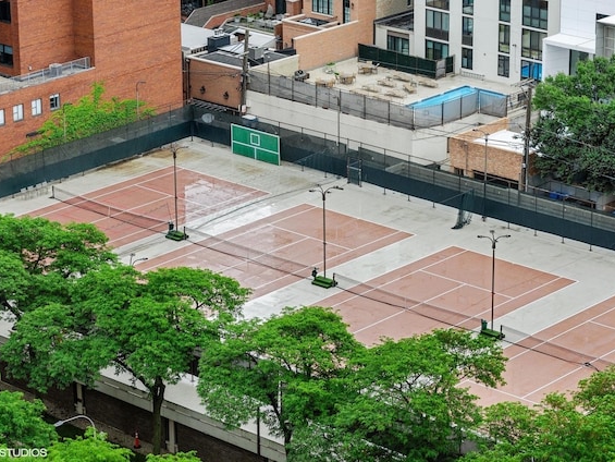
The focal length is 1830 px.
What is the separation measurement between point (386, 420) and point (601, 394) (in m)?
8.85

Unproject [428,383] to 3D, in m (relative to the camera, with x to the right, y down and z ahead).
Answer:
(5.08, 6.38, 76.88)

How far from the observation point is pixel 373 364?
7700 centimetres

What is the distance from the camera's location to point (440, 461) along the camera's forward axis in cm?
7563

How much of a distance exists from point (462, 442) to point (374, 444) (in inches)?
151

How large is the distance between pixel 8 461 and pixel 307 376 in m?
16.6

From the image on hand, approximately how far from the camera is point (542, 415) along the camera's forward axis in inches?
2862

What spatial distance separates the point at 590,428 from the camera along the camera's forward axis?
6995 centimetres

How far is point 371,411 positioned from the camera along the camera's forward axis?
74.8 metres

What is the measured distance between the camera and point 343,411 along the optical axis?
75.3 m

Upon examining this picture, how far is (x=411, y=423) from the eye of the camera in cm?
7482

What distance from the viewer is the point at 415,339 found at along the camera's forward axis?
259ft

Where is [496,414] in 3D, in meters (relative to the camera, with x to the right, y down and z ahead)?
(7.63, 7.39, 73.69)

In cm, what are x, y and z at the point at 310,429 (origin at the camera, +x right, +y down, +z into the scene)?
(14, 827, 7619)

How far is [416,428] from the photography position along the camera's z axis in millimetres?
74566

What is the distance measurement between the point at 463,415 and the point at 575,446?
640 centimetres

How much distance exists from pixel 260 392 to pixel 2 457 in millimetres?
15156

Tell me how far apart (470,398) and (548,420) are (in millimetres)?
4646
